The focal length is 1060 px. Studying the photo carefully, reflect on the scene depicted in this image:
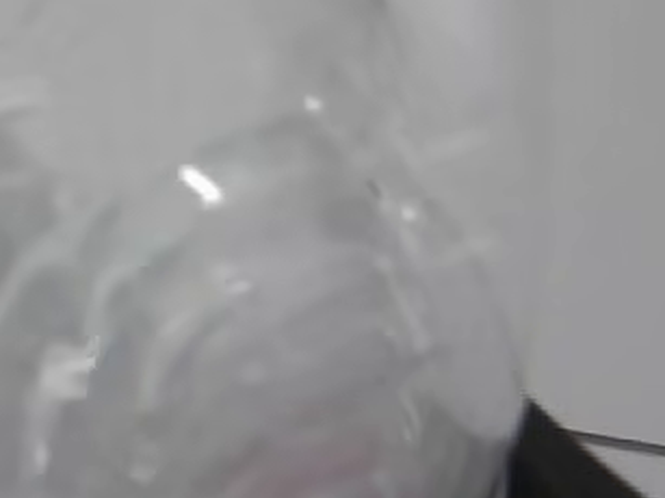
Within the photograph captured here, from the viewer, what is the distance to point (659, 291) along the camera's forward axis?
330 millimetres

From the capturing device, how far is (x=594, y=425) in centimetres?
34.3

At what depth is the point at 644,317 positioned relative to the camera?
0.333 m

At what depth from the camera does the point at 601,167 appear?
13.14 inches

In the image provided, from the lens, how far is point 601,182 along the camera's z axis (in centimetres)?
33.4

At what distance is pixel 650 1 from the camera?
0.322 meters

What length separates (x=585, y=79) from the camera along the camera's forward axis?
33.3 cm

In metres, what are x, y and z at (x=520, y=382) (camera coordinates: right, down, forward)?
(0.060, 0.042, 0.351)

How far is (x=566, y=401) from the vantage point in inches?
13.62

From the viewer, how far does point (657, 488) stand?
1.106 ft
